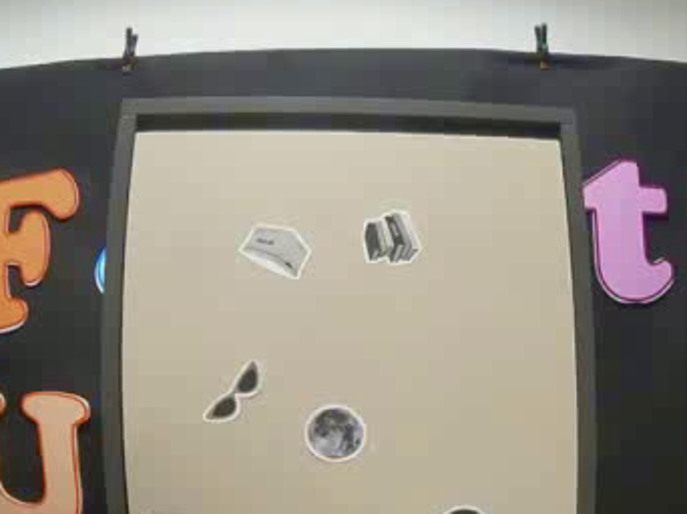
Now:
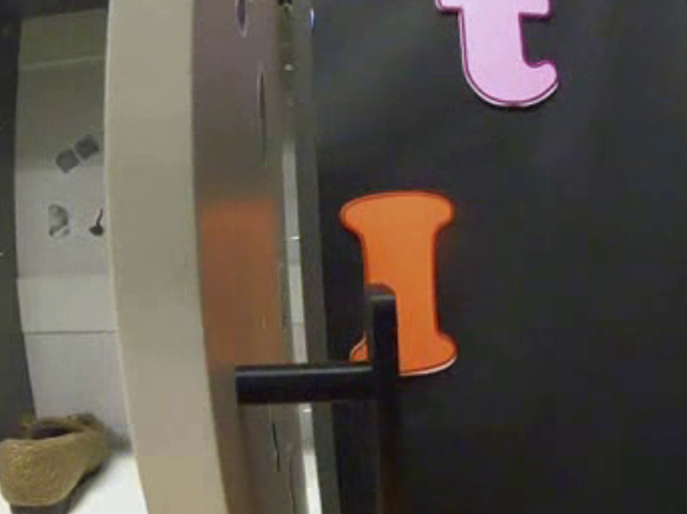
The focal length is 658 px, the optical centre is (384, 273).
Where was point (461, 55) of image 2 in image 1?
[595, 254]
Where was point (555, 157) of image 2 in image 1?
[668, 351]
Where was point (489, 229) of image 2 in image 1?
[613, 423]
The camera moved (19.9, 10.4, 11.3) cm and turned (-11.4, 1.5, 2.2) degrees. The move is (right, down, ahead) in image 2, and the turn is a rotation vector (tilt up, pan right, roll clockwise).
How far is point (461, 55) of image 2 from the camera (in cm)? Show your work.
In image 1: (595, 254)
Lens distortion: too large to triangulate
Depth by eye ≈ 90.9 cm
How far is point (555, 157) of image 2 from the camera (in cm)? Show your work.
In image 1: (668, 351)
Lens distortion: too large to triangulate
Depth by eye ≈ 92.1 cm
